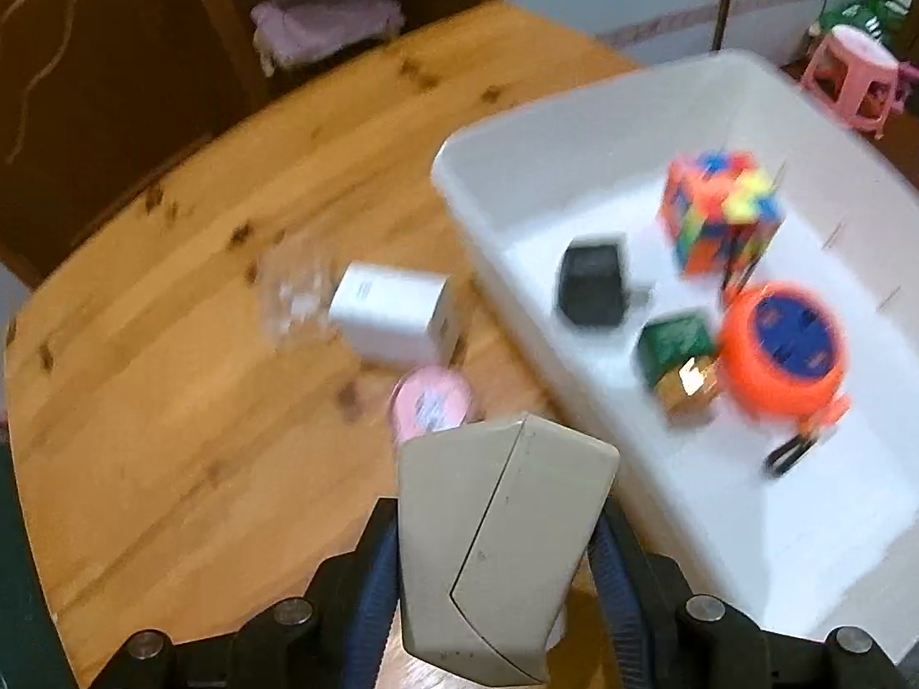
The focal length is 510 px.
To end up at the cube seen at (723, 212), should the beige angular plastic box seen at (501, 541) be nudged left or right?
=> right
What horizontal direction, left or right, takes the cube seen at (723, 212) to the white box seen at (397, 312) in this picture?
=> left
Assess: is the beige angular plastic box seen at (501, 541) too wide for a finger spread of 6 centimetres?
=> nope
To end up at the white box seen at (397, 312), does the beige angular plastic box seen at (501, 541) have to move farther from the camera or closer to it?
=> farther
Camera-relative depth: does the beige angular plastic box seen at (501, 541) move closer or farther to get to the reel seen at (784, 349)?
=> farther
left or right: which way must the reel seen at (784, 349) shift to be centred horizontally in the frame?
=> left
